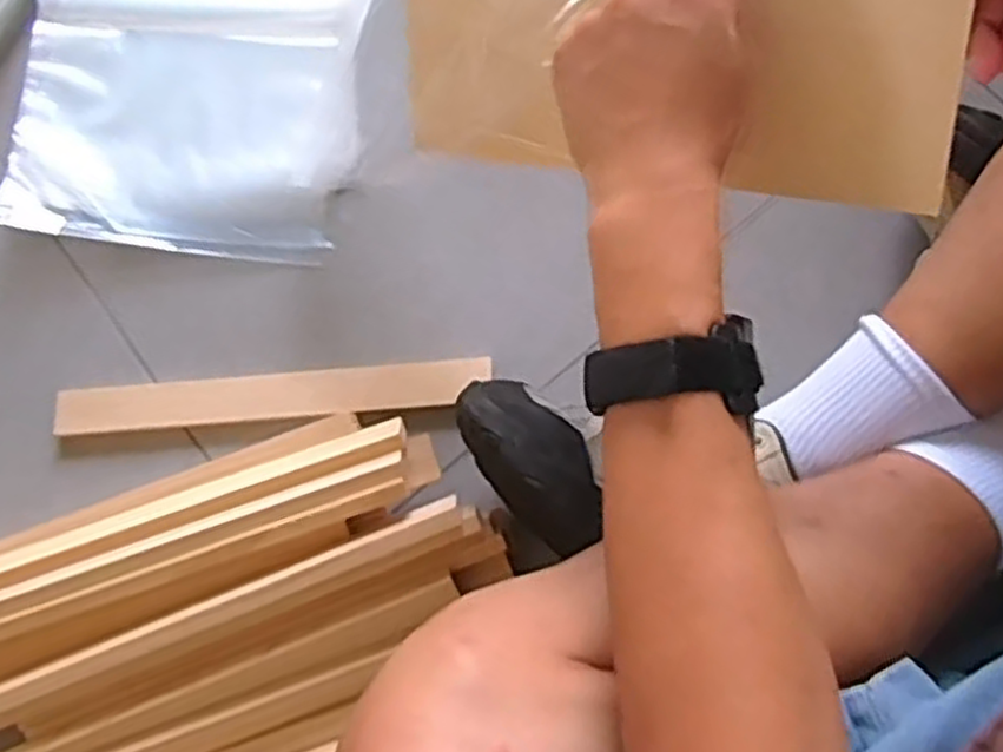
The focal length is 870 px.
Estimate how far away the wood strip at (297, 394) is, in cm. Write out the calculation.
Edges: (55, 411), (491, 377)
True size ≈ 30.0 cm
Size in pixels = sqrt((491 - 55)^2 + (411 - 377)^2) = 437 px
Depth = focal length * true size / size in pixels = 870 * 30.0 / 437 = 59.7 cm
